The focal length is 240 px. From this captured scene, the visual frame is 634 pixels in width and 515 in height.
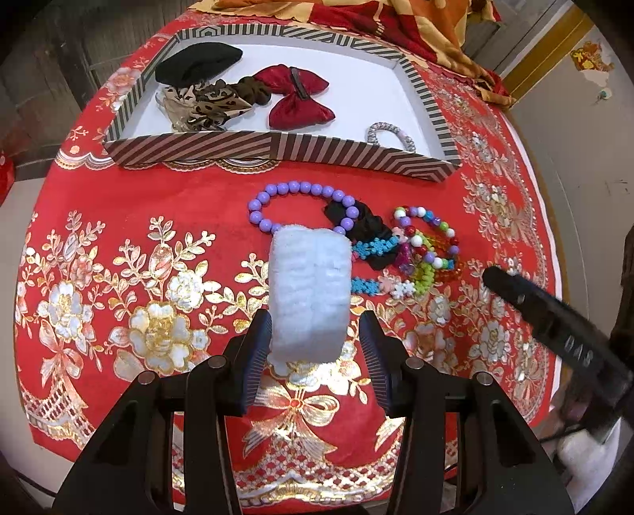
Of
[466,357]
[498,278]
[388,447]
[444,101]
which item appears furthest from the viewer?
[444,101]

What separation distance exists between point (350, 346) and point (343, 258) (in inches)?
2.67

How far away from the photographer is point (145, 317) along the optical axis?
0.458ft

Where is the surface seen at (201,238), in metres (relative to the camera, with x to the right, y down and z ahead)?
(-0.081, -0.015, 0.163)

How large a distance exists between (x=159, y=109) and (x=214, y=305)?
0.21m

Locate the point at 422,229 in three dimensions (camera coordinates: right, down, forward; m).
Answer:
(0.101, -0.027, 0.210)

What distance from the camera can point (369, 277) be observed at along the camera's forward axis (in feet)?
0.61

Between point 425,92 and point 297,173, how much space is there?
0.21 metres

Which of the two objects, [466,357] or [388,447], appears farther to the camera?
[466,357]

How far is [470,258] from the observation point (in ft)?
0.72

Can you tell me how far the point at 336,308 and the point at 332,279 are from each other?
16 mm

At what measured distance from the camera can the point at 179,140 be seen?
5.76 inches

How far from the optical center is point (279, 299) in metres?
0.13

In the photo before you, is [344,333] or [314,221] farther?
[314,221]

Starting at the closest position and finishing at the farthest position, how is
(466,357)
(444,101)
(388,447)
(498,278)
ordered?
(498,278)
(388,447)
(466,357)
(444,101)

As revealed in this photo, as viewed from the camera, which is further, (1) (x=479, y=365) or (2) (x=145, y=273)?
(1) (x=479, y=365)

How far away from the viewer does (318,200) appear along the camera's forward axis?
7.52 inches

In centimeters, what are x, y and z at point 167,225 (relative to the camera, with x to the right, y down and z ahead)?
(-11.0, -2.5, 15.9)

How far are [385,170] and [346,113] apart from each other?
3.13 inches

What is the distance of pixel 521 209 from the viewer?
27.8 cm

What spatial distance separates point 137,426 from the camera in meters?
0.04

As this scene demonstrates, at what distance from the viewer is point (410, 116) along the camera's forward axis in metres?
0.25

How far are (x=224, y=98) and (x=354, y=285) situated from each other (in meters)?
0.17
